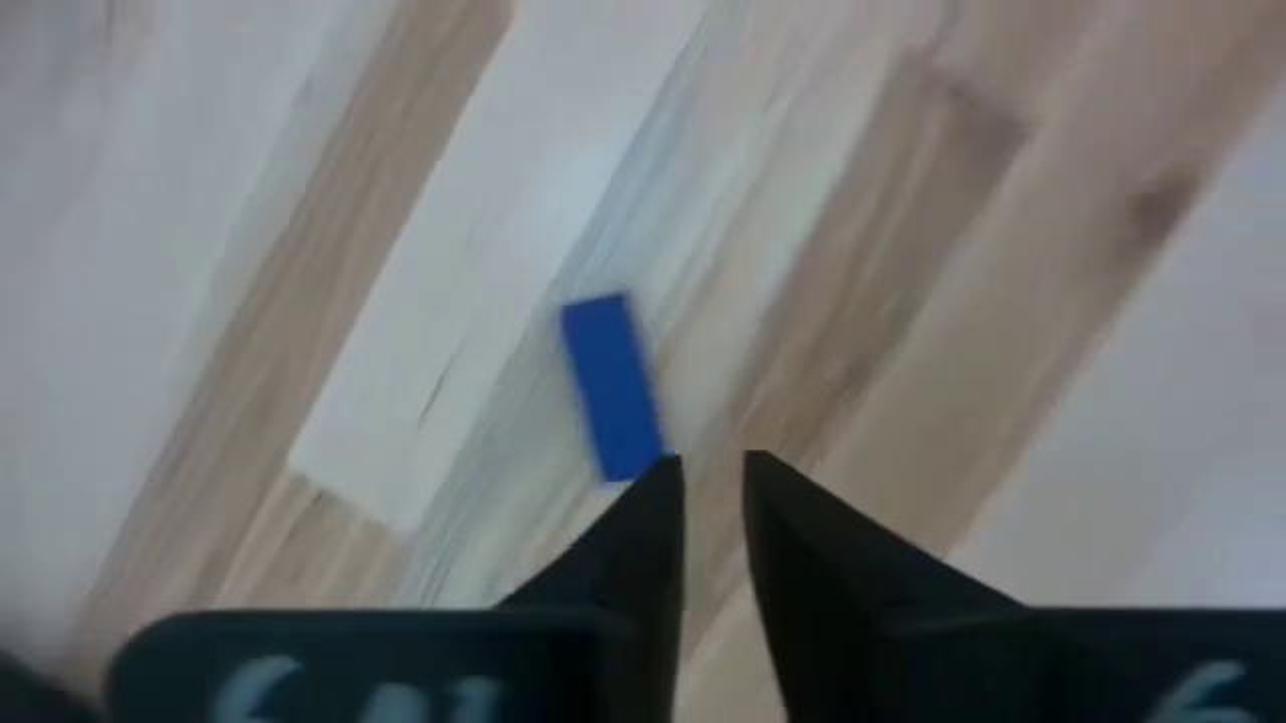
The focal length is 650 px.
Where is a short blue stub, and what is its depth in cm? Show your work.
Pixel: (611, 386)
Edges: (576, 398), (650, 378)
Size in pixels = √((650 − 576)² + (398 − 378)²) = 77 px
Actual size ≈ 2.1 cm
Depth = focal length × actual size / size in pixels = 650 × 2.1 / 77 = 17.7 cm
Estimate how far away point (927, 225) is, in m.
0.17
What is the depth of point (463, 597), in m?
0.19
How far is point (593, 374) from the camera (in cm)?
17.7
